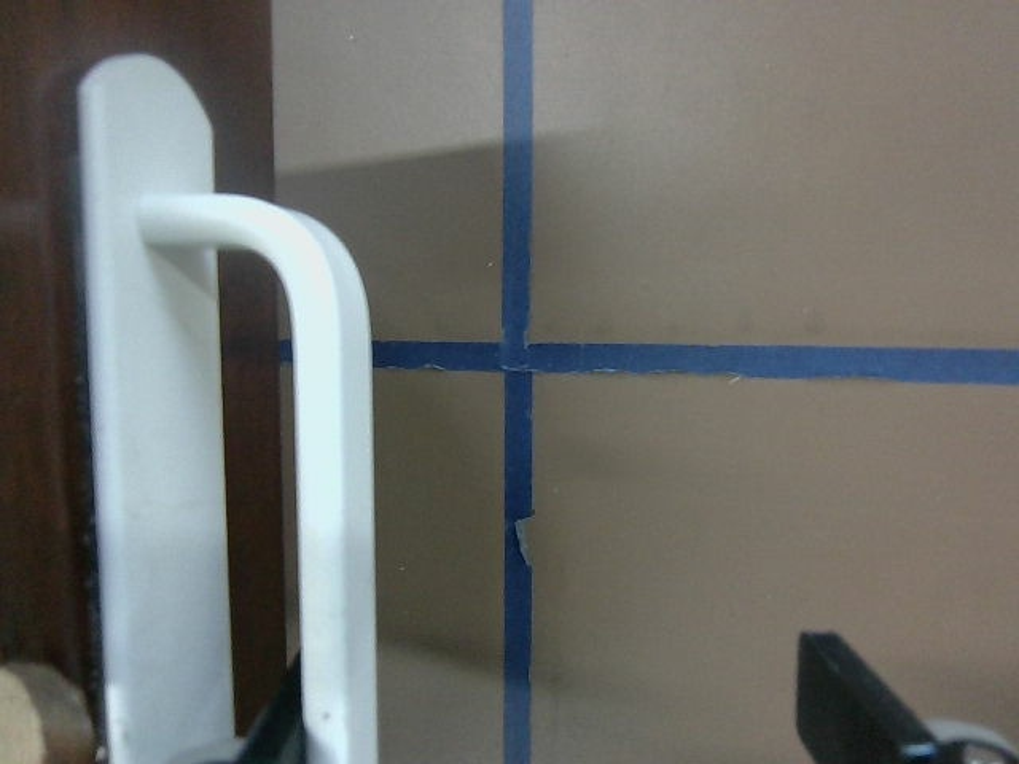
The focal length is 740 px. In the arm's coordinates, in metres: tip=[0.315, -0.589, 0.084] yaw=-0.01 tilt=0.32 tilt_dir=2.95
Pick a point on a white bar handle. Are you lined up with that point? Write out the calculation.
White bar handle: pixel (316, 269)
Spot straight below the gripper: (631, 553)
Error right in the image ≈ -0.023 m
Error up in the image ≈ 0.078 m
Image right, in the arm's axes = (cos(yaw), sin(yaw)) = (cos(-0.01), sin(-0.01)) = (1.000, -0.010)
Image up, in the arm's axes = (-sin(yaw), cos(yaw)) = (0.010, 1.000)
Move = error right × image right + error up × image up = -0.023 × (1.000, -0.010) + 0.078 × (0.010, 1.000) = (-0.022, 0.078) m
Goal = tip + move = (0.315, -0.589) + (-0.022, 0.078) = (0.293, -0.511) m
Length of the move = √((-0.022)² + 0.078²) = 0.081 m
Lined up (within 0.02 m)? 0.081 ≥ 0.02, so no
